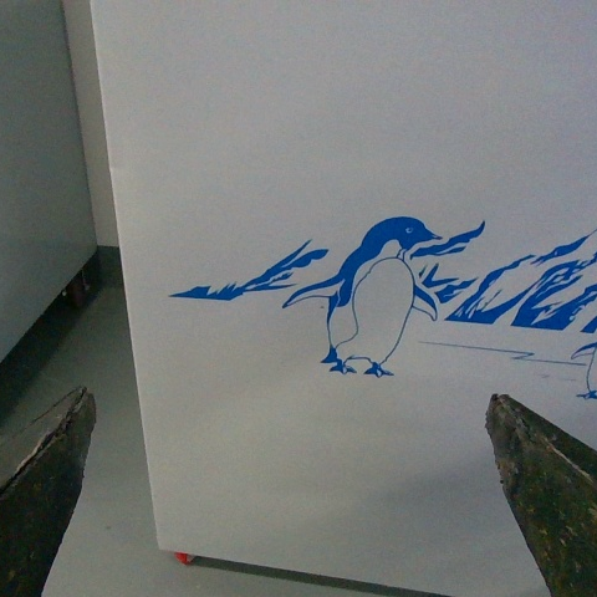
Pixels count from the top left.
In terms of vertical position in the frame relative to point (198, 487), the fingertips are further up.
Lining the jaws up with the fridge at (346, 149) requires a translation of 2.0 inches right and 0.1 inches up.
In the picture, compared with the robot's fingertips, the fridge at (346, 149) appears higher.
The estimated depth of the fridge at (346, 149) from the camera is 11.7 inches.
